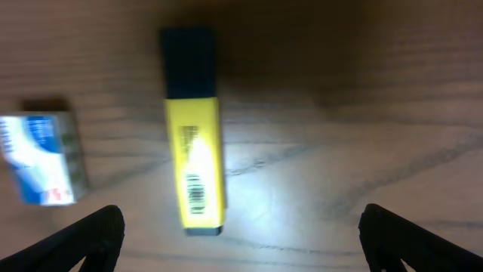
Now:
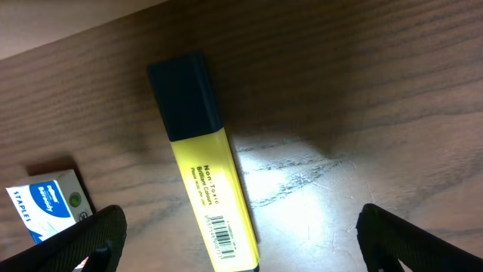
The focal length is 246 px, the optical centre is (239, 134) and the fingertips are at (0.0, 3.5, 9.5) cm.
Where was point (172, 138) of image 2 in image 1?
[169, 96]
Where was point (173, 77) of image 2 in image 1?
[181, 43]
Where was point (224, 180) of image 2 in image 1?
[208, 144]
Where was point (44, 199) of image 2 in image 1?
[38, 132]
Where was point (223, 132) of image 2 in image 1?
[216, 100]
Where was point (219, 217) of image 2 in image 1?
[197, 176]
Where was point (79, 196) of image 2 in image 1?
[71, 137]
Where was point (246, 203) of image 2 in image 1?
[222, 169]
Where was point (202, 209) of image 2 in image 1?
[183, 165]
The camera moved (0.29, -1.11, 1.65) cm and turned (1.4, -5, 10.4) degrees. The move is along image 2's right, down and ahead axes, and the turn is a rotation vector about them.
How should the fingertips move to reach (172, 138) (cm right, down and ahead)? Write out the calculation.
In image 1: (169, 96)
Lens distortion: small
With the camera's turn undone = (169, 96) rotated by (-1.4, 5, -10.4) degrees = (187, 114)
Parallax in y = 114 - 138 = -24 px
Pixels from centre = 114 - 134 = -20 px
Depth = (focal length * move down - pixels from centre * move ahead) / parallax = (246 * (-1.11) - (-20) * 1.65) / (-24) = (-273.06 - (-33)) / (-24) = -240.06 / (-24) = 10.0 cm
Right of the camera = (x - centre x) * depth / focal length = (172 - 239) * 10.0 / 246 = -2.7 cm
Down from the camera = (y - centre y) * depth / focal length = (138 - 134) * 10.0 / 246 = 0.2 cm
Offset = (right, down, depth) - fingertips = (-2.7, 0.2, 10.0) - (0.0, 3.5, 9.5) = (-2.7, -3.3, 0.5) cm
Between the fingers? no
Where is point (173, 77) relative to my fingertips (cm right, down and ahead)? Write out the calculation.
In image 1: (181, 43)
Lens distortion: small
With the camera's turn undone = (181, 43) rotated by (-1.4, 5, -10.4) degrees = (189, 61)
Parallax in x = 189 - 173 = 16 px
Pixels from centre = 189 - 239 = -50 px
Depth = (focal length * move right - pixels from centre * move ahead) / parallax = (246 * 0.29 - (-50) * 1.65) / 16 = (71.34 - (-82.5)) / 16 = 153.84 / 16 = 9.6 cm
Right of the camera = (x - centre x) * depth / focal length = (173 - 239) * 9.6 / 246 = -2.6 cm
Down from the camera = (y - centre y) * depth / focal length = (77 - 134) * 9.6 / 246 = -2.2 cm
Offset = (right, down, depth) - fingertips = (-2.6, -2.2, 9.6) - (0.0, 3.5, 9.5) = (-2.6, -5.7, 0.1) cm
Between the fingers? no
